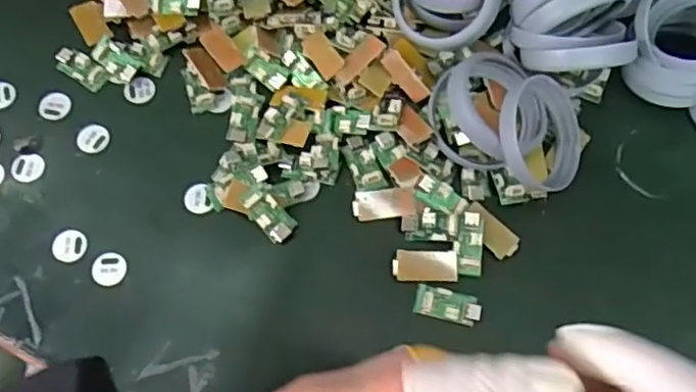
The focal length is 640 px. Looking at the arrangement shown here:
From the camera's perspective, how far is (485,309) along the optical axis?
1.052 feet

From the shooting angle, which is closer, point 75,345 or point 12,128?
point 75,345

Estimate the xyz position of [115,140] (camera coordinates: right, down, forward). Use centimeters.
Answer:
(-13.2, -3.2, 36.2)

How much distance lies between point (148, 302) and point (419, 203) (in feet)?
0.48

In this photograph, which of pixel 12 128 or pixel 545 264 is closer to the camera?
pixel 545 264

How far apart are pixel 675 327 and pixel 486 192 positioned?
0.12m

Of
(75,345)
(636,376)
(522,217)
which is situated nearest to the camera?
(636,376)

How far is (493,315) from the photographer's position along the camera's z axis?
12.59 inches

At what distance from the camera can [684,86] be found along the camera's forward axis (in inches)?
13.36

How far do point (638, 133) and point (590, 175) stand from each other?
41mm

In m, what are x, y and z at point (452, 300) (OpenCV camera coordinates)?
(0.053, 0.053, 0.320)

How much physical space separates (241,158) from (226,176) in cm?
1.3

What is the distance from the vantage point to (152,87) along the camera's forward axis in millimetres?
374

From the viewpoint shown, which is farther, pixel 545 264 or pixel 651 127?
pixel 651 127

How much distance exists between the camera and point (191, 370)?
302mm

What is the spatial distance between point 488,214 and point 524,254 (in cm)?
2.7

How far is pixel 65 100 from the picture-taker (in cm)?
37.2

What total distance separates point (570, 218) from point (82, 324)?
0.26 metres

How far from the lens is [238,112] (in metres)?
0.36

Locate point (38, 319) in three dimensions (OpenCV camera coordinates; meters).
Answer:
(-0.155, 0.061, 0.317)

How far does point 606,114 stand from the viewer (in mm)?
367

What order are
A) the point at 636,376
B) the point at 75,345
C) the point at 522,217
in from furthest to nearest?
the point at 522,217
the point at 75,345
the point at 636,376

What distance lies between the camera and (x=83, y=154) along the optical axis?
1.169 ft
